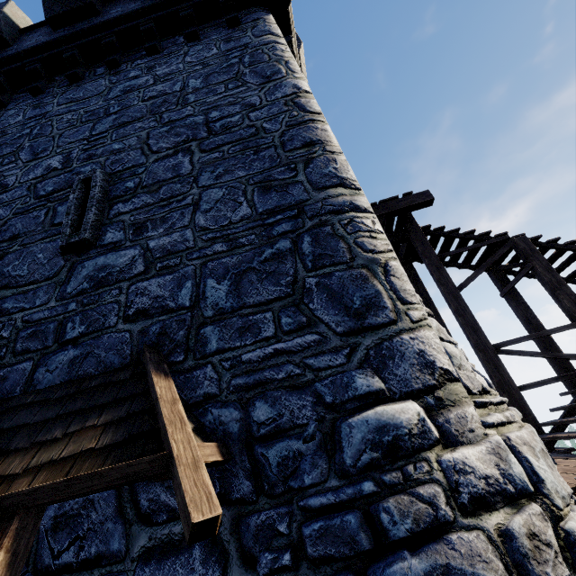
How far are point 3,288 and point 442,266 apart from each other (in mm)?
8803

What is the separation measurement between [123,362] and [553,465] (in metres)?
4.08

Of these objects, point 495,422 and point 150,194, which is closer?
point 495,422

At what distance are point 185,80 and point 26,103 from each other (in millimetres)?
4290

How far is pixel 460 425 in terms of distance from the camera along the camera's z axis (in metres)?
2.25

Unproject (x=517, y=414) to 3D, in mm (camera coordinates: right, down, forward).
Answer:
(2085, 1151, 2621)

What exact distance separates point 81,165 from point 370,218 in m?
5.09

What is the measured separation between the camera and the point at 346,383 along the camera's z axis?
2471mm

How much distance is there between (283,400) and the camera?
2.54m

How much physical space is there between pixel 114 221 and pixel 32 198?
2021 mm

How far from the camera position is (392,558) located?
181cm

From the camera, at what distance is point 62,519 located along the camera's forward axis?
2.42 m

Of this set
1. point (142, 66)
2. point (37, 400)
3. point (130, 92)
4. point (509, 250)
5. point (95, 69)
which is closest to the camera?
point (37, 400)

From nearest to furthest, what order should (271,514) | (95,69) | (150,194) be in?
(271,514) → (150,194) → (95,69)

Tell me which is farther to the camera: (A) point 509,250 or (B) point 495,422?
(A) point 509,250

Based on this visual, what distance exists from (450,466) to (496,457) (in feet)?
1.26

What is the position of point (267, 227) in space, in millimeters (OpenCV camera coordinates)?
(-250, -749, 3553)

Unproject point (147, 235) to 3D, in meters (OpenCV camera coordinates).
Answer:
(-1.91, -0.71, 3.90)

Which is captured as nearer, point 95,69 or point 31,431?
point 31,431

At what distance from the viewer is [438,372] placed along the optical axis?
2467 millimetres

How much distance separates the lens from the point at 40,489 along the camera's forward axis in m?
1.88

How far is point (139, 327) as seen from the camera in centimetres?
321

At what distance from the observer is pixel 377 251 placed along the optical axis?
3.14 m
